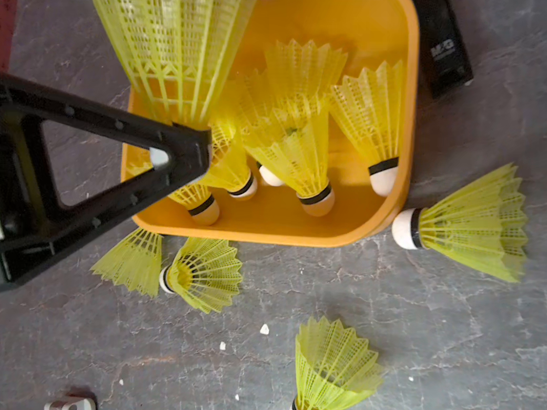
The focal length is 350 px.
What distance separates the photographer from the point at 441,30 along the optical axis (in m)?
0.225

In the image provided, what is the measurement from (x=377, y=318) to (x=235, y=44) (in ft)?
0.643

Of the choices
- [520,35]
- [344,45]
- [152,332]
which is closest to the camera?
[520,35]

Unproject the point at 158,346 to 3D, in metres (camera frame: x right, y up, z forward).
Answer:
(-0.116, -0.136, 0.366)

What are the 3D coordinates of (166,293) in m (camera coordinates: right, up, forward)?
(-0.108, -0.086, 0.372)

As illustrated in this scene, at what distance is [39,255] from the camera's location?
0.420 feet

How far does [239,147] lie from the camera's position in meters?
0.273

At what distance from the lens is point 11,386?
0.496 meters

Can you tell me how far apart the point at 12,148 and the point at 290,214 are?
0.670ft

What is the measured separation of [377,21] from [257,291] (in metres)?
0.218

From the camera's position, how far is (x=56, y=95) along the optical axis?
0.128m

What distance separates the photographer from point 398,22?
232 millimetres

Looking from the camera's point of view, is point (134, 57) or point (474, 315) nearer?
point (134, 57)

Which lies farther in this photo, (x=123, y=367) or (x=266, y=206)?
(x=123, y=367)

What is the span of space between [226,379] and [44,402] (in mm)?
285

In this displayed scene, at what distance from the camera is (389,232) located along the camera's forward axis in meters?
0.259

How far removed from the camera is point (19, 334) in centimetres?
50.1

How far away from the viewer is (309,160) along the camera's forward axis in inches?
9.30

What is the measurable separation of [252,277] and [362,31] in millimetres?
205

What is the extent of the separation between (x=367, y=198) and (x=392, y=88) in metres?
0.077

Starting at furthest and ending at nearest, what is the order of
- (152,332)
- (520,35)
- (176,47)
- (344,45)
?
(152,332) → (344,45) → (520,35) → (176,47)

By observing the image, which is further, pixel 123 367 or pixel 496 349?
pixel 123 367

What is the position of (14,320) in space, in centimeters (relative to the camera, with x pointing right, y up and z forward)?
(-34.7, -15.0, 51.1)
